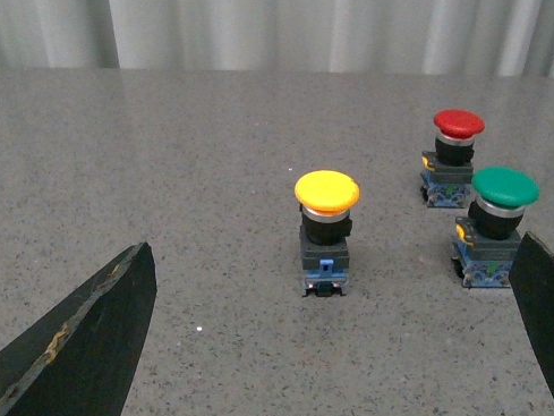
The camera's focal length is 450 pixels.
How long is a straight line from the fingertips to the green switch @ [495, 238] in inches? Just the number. 8.6
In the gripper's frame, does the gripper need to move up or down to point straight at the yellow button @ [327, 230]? down
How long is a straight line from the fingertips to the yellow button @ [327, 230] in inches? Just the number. 6.7
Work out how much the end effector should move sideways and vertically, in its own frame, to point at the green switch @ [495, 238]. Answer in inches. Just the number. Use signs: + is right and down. (4.8, 4.6)
